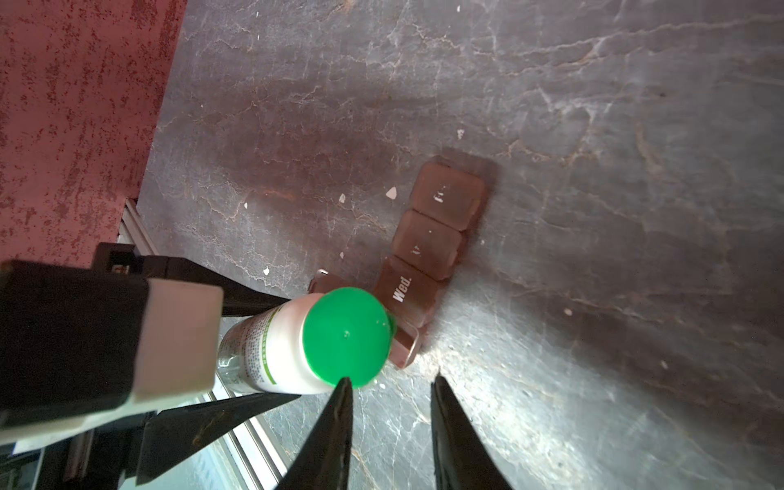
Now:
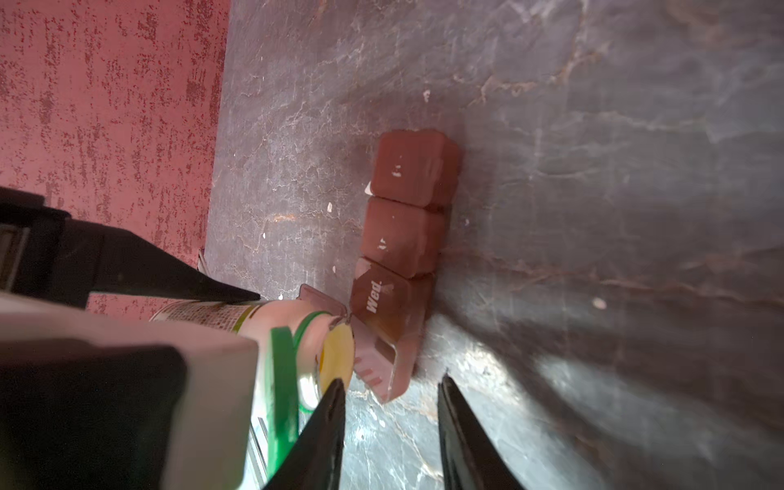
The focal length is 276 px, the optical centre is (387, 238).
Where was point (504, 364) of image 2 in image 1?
[497, 344]
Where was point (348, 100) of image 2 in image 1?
[376, 106]
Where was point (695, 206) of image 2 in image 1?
[629, 264]
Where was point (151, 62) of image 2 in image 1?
out of view
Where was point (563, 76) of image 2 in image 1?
[569, 160]
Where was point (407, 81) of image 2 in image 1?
[443, 113]
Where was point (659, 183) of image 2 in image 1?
[614, 247]
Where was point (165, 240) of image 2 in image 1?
[82, 181]
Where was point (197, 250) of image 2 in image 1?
[123, 198]
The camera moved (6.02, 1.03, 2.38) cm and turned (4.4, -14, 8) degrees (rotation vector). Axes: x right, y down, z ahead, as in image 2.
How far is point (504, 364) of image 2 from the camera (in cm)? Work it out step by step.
Match in image 1: (497, 344)
Lens distortion: small
Corrected for the turn = (497, 344) rotated by (-4.4, 14, -8) degrees = (610, 363)
Shift in x = 610 - 504 = 106 px
Pixels from centre = 610 - 387 = 223 px
Depth = (focal length · move right - pixels from centre · move ahead) / shift = (276 · 6.02 - 223 · 2.38) / 106 = (1661.52 - 530.74) / 106 = 1130.78 / 106 = 10.7 cm
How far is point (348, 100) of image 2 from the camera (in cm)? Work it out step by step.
Match in image 1: (376, 106)
Lens distortion: small, but non-square pixels can throw off triangulation
Depth ≈ 19.5 cm
